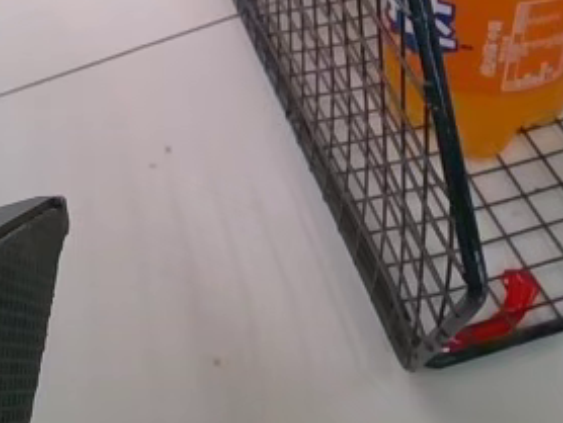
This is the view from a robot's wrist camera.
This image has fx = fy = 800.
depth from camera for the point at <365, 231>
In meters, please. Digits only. 0.227
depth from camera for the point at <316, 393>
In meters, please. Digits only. 0.214
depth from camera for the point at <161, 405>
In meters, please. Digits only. 0.214
